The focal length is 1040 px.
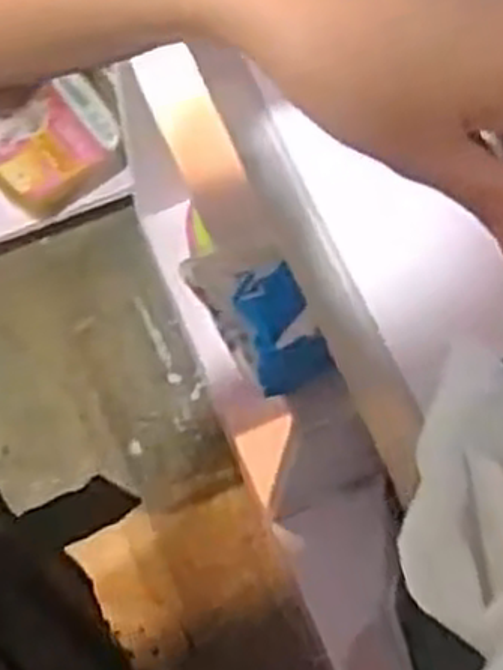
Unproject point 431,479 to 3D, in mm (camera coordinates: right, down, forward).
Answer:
(58, 46, 343)

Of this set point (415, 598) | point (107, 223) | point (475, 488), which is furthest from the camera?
point (107, 223)

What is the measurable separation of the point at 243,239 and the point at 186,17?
52.2cm

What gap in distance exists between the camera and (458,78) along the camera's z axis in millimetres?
274

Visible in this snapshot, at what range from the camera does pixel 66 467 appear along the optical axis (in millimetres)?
1331

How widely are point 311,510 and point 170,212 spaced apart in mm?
407

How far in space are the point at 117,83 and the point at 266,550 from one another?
0.585 m

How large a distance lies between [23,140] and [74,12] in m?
0.970

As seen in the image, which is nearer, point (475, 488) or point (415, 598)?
point (415, 598)

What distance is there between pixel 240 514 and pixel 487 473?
0.938m

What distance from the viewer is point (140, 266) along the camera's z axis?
53.69 inches

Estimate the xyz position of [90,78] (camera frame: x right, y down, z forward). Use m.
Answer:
(-0.194, -0.308, 1.237)

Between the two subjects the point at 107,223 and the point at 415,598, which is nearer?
the point at 415,598

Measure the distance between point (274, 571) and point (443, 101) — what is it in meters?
1.042

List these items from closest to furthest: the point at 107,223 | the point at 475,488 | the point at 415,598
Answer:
the point at 415,598
the point at 475,488
the point at 107,223

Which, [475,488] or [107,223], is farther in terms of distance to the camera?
[107,223]

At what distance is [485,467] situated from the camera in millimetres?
365

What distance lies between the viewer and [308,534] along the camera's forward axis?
1.259m

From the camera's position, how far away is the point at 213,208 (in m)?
0.821

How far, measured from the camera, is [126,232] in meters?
1.371

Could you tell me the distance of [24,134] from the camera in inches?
48.20

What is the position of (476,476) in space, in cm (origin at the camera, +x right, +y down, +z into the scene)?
(7.7, 4.8, 36.3)

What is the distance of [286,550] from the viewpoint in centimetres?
125.9
